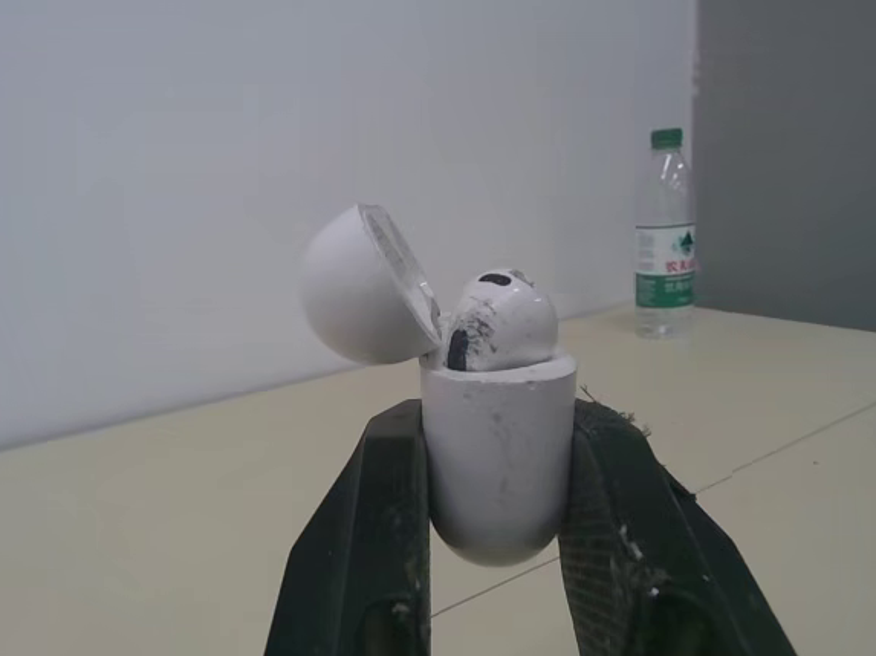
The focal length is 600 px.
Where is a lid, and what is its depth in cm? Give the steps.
Location: (369, 302)
Opposite edges: (329, 223), (398, 361)
Apparent size = √((398 − 329)² + (361 − 223)²) = 154 px
Actual size ≈ 1.9 cm
Distance = focal length × actual size / apparent size = 600 × 1.9 / 154 = 7.4 cm
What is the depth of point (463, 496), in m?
0.077
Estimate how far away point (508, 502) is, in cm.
7.6
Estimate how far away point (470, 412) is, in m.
0.073
